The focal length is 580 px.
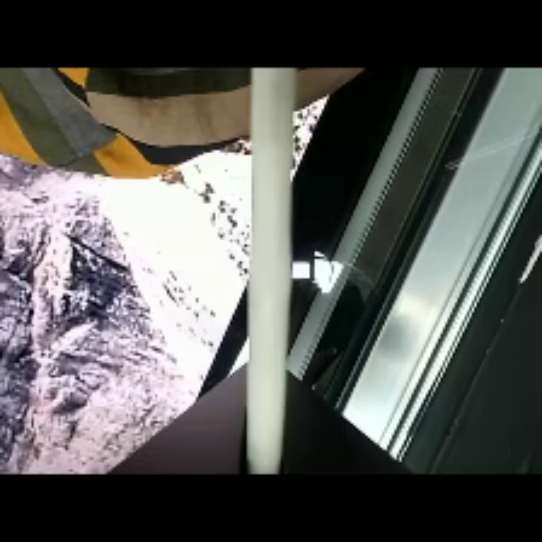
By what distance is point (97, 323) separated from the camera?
271mm

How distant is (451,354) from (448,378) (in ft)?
0.046

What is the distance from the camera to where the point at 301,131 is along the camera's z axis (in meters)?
0.307

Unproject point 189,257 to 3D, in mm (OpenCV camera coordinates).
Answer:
(-29, -11, 265)

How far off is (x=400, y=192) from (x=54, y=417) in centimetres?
21.1

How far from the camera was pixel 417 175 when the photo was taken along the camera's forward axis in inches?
12.31

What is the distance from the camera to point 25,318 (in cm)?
27.4

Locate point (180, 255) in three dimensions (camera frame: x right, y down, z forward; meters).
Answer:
(-0.033, -0.012, 0.265)

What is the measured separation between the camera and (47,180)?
271 millimetres

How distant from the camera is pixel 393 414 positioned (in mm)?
324

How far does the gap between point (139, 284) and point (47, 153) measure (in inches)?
3.37

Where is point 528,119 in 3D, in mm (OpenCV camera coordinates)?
(145, -85, 306)

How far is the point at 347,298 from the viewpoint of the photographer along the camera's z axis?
0.320 metres

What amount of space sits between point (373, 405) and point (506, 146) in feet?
0.515

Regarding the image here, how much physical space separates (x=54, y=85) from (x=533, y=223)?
0.815 feet

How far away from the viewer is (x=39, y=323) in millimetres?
274

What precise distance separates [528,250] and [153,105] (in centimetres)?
19.7

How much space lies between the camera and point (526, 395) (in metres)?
0.282
